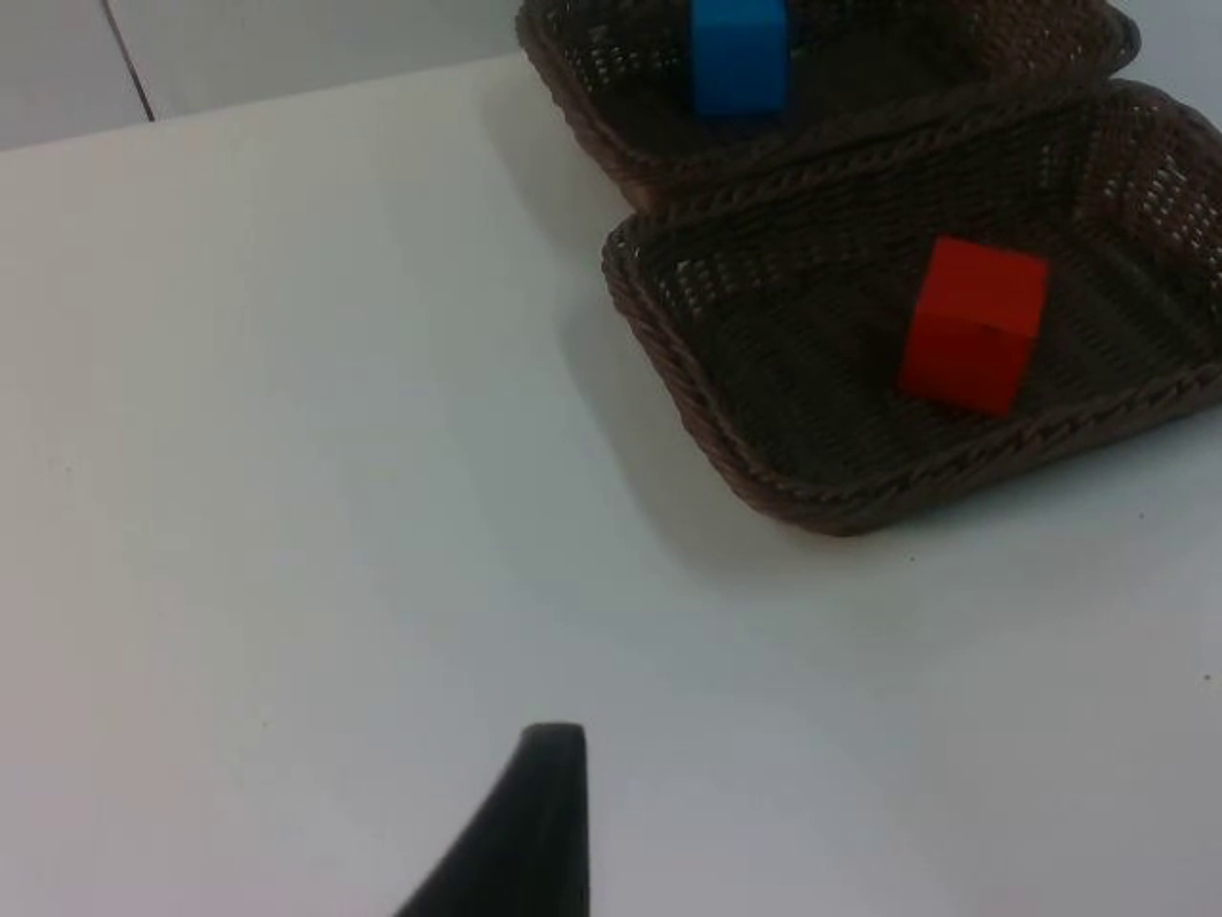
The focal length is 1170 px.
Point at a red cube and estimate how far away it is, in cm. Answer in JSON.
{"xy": [972, 325], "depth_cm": 48.0}
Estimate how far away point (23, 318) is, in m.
0.607
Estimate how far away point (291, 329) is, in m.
0.591
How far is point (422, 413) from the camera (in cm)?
54.9
